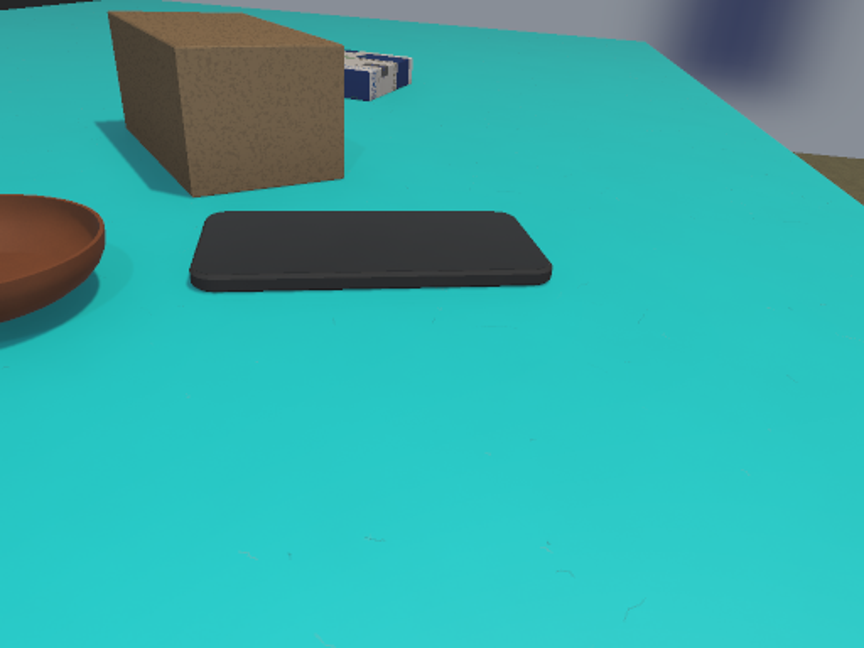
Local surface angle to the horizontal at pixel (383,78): 89 degrees
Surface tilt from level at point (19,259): 2 degrees
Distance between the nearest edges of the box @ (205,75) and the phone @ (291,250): 1.8 inches
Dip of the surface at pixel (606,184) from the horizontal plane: 0 degrees
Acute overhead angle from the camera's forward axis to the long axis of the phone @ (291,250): 78 degrees
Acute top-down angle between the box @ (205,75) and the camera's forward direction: 36 degrees
